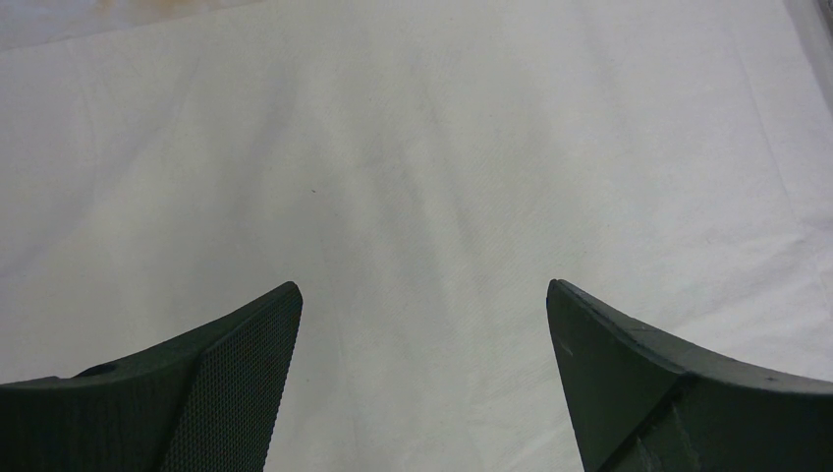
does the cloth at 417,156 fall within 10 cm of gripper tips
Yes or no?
No
